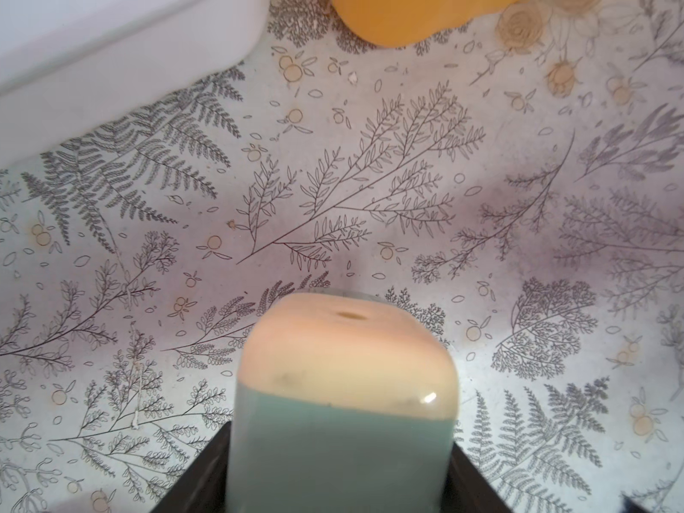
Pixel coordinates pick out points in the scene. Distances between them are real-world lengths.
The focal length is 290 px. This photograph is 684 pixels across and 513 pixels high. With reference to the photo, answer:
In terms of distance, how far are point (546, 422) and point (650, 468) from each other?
71 mm

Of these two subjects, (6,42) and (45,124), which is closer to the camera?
(6,42)

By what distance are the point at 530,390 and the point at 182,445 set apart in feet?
0.720

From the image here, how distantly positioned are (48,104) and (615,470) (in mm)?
363

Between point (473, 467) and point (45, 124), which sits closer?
point (473, 467)

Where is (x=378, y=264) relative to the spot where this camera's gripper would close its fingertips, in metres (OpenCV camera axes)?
(0.025, -0.048, 0.083)

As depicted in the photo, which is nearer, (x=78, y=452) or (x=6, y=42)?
(x=6, y=42)

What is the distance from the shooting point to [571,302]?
0.180 metres

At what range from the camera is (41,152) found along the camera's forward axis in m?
0.165

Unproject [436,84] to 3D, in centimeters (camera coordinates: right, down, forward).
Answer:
(5.6, -9.6, 17.7)

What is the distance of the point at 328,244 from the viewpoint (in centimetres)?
17.6

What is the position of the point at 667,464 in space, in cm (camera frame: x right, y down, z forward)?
(20.3, 12.1, 18.2)

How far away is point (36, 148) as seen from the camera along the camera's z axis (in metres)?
0.159

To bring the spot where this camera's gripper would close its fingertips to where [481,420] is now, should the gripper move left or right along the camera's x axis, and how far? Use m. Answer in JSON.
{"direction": "right", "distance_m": 0.089}

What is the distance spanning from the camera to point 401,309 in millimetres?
173

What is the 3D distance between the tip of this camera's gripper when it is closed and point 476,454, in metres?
0.136

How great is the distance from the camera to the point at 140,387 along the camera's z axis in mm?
172

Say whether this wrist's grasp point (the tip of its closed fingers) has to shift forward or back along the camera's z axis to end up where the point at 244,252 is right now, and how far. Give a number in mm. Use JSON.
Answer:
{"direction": "forward", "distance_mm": 80}

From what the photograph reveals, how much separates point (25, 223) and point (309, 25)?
0.207 metres

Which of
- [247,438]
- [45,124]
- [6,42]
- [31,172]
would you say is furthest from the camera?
[31,172]

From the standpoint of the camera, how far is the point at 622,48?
0.180m

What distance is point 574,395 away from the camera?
180 millimetres

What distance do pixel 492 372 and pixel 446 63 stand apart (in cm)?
17.8

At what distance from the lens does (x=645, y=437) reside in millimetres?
181

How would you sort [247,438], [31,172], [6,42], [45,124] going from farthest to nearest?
[31,172] > [45,124] > [6,42] > [247,438]

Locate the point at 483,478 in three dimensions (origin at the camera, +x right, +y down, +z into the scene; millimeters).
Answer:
(34, 50, 68)

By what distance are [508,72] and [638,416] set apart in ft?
0.700
